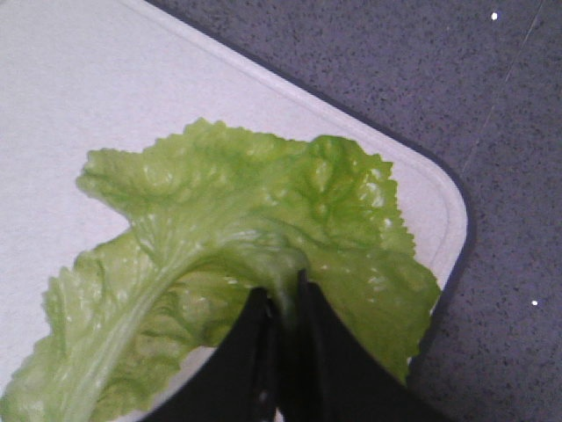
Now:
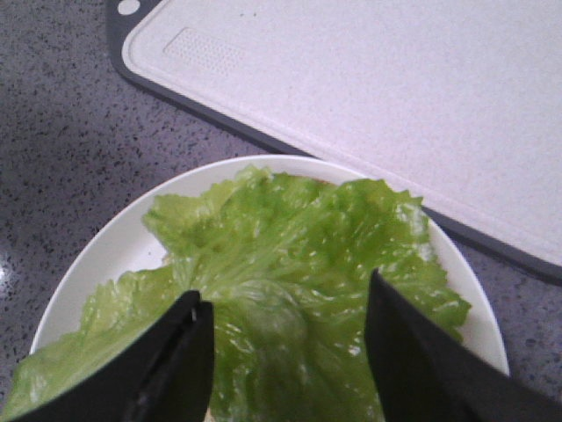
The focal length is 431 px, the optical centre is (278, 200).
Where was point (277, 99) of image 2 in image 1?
out of view
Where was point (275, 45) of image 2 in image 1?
out of view
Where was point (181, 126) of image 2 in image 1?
out of view
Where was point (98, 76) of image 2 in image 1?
out of view
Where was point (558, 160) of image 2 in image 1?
out of view
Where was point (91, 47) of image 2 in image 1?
out of view
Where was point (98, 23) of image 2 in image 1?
out of view
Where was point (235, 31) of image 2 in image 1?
out of view
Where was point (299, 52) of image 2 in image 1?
out of view
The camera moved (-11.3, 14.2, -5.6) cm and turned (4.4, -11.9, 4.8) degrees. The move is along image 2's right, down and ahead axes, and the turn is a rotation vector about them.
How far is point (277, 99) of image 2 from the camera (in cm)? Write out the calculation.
Match in image 1: out of view, so can't triangulate
Depth by eye ≈ 24.7 cm
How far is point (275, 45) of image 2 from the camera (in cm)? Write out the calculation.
Match in image 1: out of view, so can't triangulate
Depth by eye ≈ 26.9 cm
